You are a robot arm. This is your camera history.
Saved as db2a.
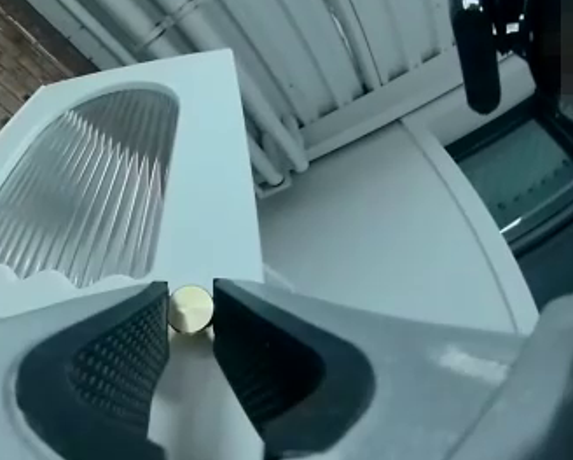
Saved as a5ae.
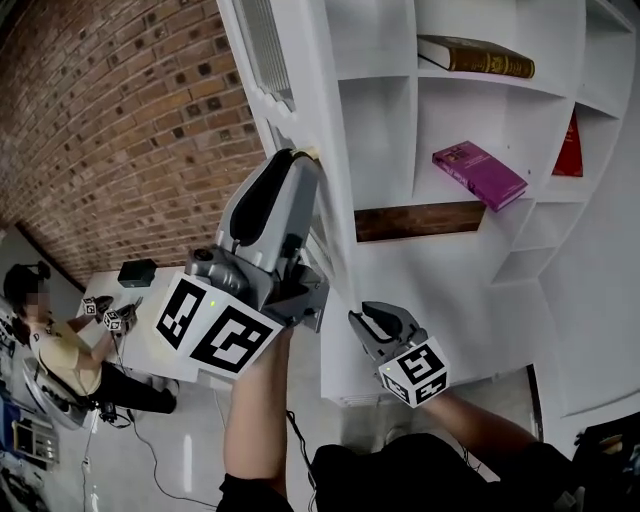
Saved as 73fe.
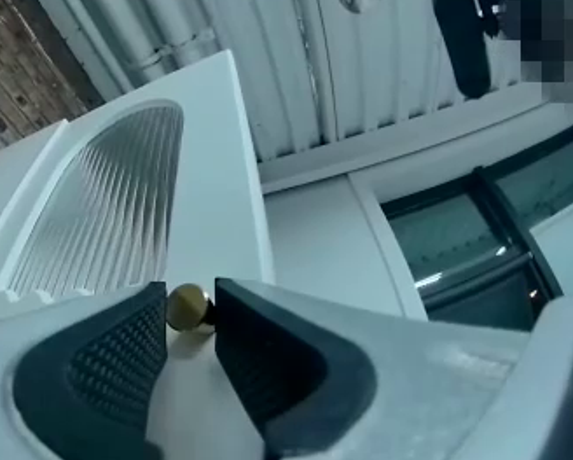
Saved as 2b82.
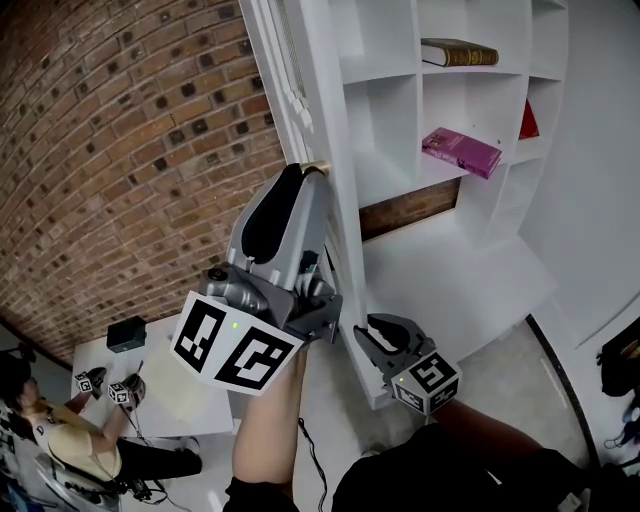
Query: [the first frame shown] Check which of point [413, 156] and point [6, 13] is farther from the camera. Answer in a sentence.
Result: Comparing point [413, 156] with point [6, 13], the object at greater depth is point [413, 156].
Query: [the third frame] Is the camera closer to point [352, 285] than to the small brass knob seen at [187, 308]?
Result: No
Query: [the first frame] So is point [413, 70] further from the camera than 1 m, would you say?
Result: Yes
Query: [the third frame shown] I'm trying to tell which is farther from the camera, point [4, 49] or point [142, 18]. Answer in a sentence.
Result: Of point [4, 49] and point [142, 18], the camera is farther from point [142, 18].
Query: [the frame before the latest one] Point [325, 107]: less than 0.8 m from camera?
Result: No
